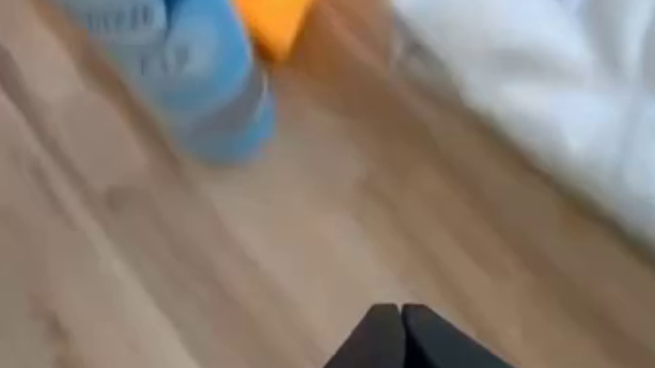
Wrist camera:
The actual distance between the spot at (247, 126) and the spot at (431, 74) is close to 10 cm.
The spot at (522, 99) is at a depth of 30 cm.
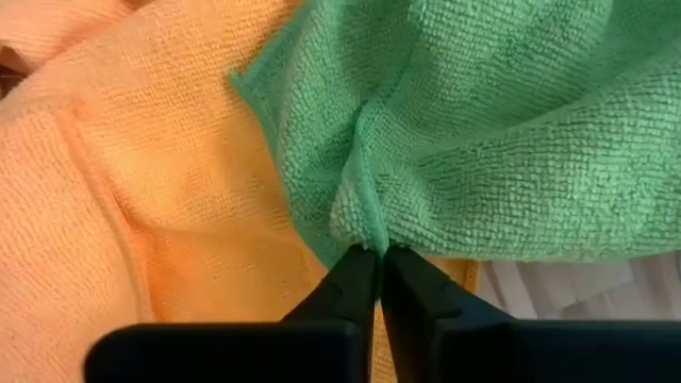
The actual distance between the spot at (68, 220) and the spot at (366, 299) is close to 12 cm.
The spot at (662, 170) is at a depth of 9 cm.
